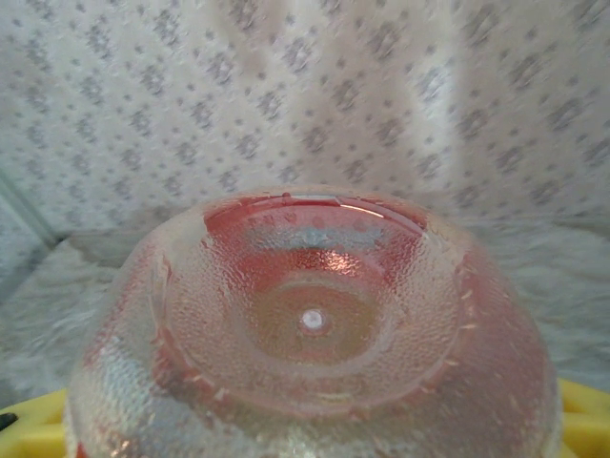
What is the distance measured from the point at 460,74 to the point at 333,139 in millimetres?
199

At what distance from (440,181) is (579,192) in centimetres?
20.7

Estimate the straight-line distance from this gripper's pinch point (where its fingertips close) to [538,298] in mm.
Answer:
499

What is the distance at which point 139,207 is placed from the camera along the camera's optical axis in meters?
0.762

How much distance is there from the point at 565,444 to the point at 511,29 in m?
0.518

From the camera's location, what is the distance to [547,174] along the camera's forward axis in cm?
55.9

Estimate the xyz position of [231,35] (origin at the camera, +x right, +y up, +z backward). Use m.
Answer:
(-0.103, 0.265, -0.506)

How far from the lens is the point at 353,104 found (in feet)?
1.772

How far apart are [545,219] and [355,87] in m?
0.366

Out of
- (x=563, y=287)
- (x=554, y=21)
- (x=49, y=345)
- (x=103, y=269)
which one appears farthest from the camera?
(x=103, y=269)

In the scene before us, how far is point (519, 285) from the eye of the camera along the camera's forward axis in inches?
19.83

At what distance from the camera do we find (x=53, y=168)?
2.399 ft

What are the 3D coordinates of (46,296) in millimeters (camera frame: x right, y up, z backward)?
(-489, -126, -693)

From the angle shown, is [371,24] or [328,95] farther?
[328,95]

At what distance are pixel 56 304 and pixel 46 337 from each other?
7.4 centimetres

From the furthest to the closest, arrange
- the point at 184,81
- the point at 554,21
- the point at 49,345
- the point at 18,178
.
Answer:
1. the point at 18,178
2. the point at 49,345
3. the point at 184,81
4. the point at 554,21

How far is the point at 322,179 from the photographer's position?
638 mm

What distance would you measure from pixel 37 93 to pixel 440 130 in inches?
25.98

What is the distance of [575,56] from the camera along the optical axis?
45.2cm

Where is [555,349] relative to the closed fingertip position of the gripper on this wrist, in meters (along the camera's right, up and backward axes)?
(0.289, -0.105, -0.336)

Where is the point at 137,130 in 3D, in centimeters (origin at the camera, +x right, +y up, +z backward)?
(-28.9, 17.0, -63.5)

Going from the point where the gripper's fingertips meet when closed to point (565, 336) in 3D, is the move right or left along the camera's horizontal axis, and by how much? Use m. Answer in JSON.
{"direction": "right", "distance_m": 0.308}

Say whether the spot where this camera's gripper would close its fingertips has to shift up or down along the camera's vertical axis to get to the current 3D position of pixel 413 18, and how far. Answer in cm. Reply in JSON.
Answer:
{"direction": "up", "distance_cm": 29.5}

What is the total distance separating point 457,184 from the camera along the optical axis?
59.8cm

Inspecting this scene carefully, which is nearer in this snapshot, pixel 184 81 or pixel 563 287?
pixel 563 287

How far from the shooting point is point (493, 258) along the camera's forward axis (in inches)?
21.54

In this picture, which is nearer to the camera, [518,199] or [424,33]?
[424,33]
